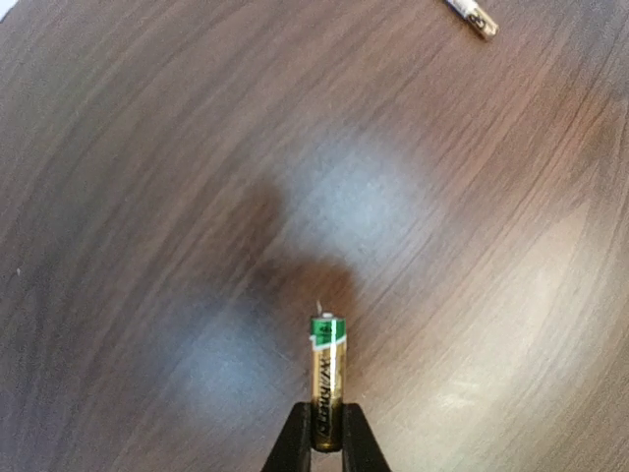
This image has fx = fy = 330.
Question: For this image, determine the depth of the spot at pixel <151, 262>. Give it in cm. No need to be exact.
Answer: 13 cm

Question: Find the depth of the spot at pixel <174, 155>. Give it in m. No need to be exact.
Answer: 0.13 m

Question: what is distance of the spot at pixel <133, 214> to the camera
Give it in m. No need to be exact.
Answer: 0.13 m

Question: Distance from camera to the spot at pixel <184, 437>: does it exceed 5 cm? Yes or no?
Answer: yes

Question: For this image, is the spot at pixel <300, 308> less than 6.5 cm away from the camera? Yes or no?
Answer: no

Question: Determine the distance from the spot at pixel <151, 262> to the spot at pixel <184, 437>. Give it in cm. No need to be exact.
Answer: 8 cm

